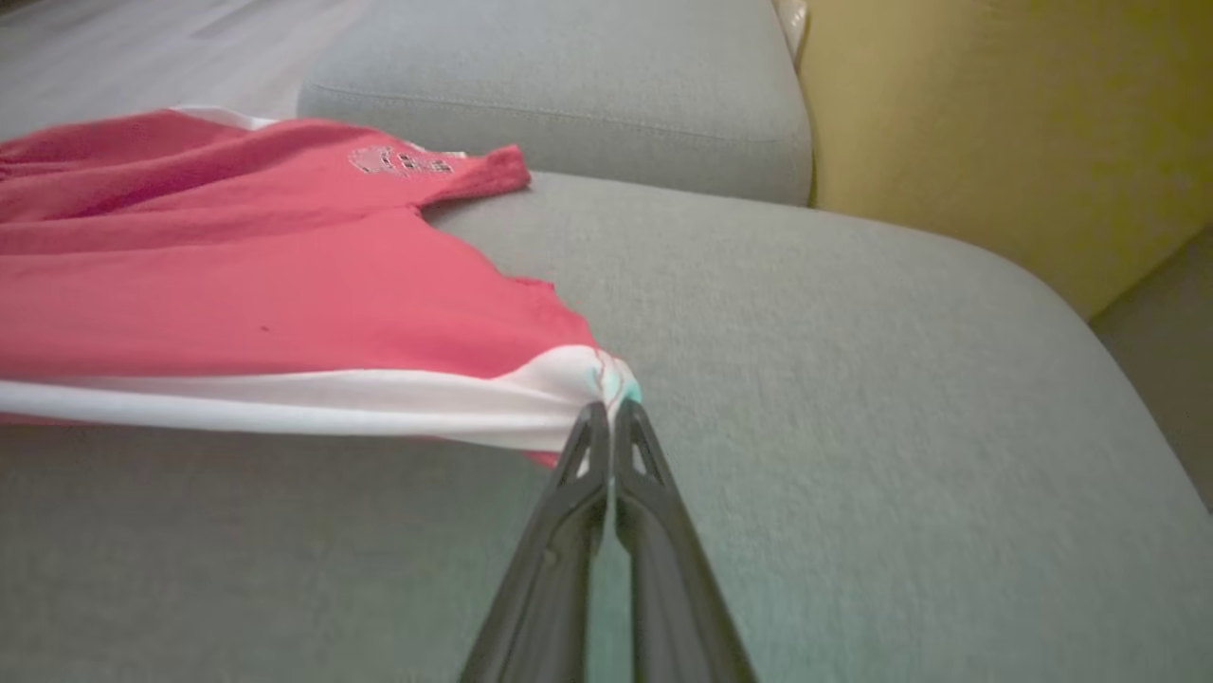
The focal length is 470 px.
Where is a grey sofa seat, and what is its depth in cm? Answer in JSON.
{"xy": [638, 88], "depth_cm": 45.4}
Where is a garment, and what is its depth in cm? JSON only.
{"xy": [238, 290], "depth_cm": 18.7}
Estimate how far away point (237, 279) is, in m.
0.193
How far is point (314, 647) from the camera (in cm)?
14.0
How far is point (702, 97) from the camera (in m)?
0.457
